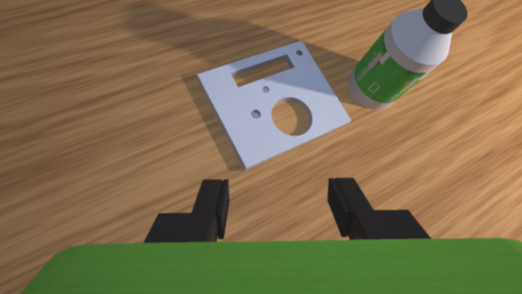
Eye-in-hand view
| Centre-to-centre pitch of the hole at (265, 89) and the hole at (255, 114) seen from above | 1.1 inches |
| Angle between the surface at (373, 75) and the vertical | 0° |
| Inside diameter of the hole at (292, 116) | 1.6 inches |
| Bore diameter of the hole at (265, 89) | 0.3 inches |
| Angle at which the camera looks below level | 65° |
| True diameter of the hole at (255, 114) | 0.4 inches |
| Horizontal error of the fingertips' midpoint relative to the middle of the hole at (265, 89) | 5.4 inches |
